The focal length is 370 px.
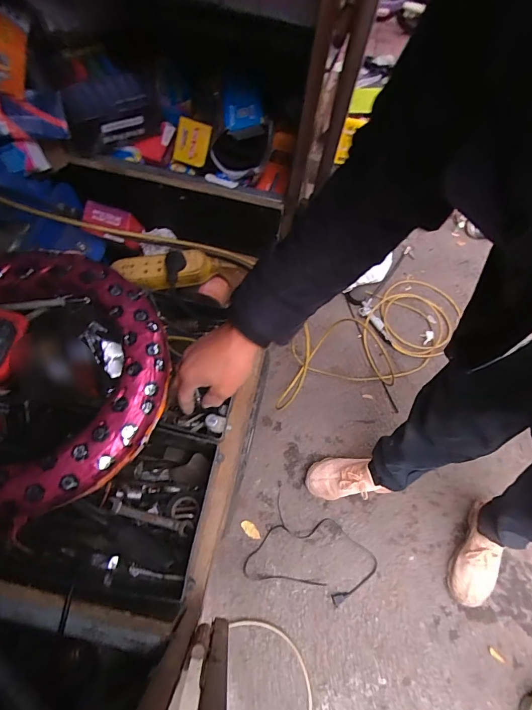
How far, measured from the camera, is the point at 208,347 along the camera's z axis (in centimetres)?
44.5

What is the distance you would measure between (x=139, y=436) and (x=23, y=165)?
0.49 metres

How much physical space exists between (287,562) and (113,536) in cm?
66.2

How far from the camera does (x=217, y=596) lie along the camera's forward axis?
3.142ft

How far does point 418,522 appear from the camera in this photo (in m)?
1.10

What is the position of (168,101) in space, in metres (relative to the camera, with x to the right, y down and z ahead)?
(-0.185, -0.477, 0.706)

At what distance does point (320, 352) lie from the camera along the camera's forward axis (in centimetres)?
132.2

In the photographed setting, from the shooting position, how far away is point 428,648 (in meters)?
0.96

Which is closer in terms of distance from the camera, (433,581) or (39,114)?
(39,114)

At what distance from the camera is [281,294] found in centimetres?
40.9

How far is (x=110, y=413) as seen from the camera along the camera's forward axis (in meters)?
0.44

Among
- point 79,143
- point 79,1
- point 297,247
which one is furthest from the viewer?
point 79,143

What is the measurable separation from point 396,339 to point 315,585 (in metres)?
0.87

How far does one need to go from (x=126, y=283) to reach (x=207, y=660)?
1.441 ft

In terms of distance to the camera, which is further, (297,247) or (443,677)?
(443,677)

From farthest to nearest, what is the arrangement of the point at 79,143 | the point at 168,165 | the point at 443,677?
the point at 443,677 → the point at 168,165 → the point at 79,143

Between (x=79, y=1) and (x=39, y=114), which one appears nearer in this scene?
(x=79, y=1)

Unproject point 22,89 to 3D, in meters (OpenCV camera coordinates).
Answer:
(-0.348, -0.380, 0.535)

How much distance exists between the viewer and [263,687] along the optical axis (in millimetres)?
901

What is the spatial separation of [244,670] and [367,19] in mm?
1244

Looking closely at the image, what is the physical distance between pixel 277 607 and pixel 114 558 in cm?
62.7

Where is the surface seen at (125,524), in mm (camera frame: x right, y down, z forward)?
(-196, 236, 520)

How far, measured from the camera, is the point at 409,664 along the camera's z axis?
0.94m
